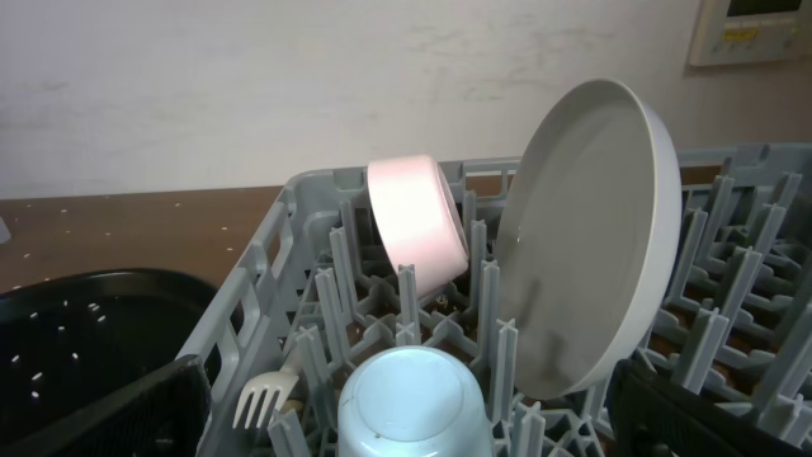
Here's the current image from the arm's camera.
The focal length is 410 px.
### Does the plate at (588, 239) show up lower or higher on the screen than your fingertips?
higher

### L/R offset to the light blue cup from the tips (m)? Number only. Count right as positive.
0.003

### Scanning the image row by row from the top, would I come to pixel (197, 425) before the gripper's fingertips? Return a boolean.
false

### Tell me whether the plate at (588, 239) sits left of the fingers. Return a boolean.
false

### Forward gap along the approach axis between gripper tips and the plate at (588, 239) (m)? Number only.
0.153

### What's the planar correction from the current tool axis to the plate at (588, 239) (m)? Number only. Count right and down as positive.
(0.112, 0.039)

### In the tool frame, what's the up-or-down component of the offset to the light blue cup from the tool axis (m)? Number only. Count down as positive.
0.057

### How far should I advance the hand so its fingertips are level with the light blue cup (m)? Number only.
0.045

